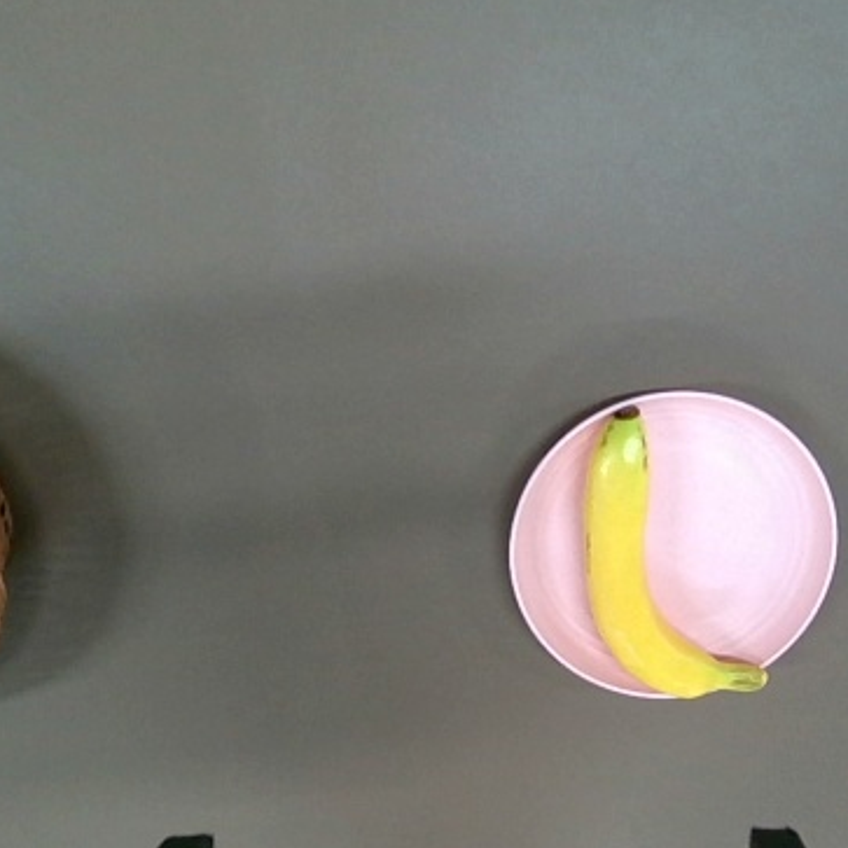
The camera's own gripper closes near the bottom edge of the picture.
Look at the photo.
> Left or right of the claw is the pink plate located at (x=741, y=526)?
That's right.
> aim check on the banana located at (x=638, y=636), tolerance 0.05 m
No.
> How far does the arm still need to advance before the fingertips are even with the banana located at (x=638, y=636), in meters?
Approximately 0.379 m.
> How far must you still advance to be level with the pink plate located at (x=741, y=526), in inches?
15.7 in or so.
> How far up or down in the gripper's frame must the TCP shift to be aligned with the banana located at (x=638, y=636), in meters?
You'd move 0.056 m down.
